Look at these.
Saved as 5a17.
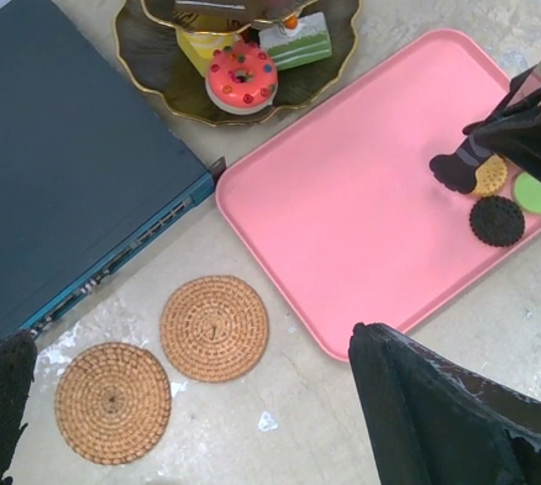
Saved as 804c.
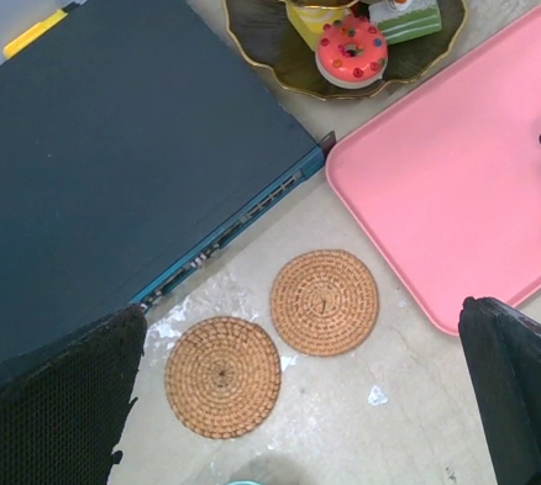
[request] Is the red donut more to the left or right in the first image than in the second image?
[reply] Left.
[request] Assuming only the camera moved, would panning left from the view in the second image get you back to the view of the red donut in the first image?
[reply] No.
